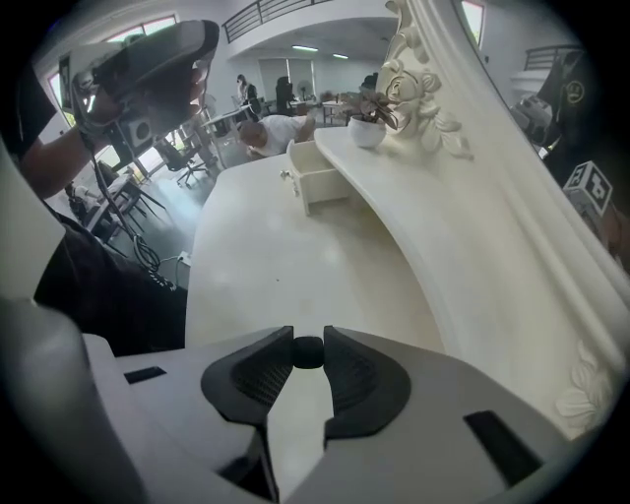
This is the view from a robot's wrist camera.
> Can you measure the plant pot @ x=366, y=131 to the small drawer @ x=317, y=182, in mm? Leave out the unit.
110
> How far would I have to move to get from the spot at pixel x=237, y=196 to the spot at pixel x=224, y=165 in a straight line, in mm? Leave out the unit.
2308
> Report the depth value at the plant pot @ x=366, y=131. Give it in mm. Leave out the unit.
179
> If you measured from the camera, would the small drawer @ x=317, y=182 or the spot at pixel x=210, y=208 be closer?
small drawer @ x=317, y=182
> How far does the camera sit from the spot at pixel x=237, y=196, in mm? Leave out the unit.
323
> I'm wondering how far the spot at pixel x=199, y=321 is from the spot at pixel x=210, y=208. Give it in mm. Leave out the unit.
264
